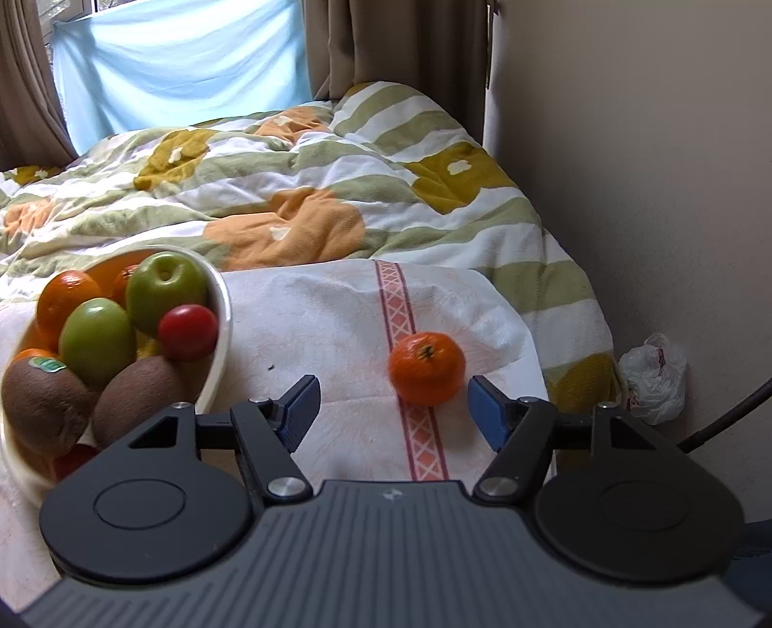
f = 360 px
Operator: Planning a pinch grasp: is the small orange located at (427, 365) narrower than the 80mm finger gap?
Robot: yes
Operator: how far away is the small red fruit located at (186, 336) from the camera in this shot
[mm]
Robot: The camera is 163mm from the small red fruit located at (186, 336).
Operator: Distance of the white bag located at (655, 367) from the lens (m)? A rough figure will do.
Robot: 0.48m from the camera.
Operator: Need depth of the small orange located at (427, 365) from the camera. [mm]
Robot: Maybe 171mm.
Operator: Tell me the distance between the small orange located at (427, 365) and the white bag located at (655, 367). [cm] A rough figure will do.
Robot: Best guess: 54cm.
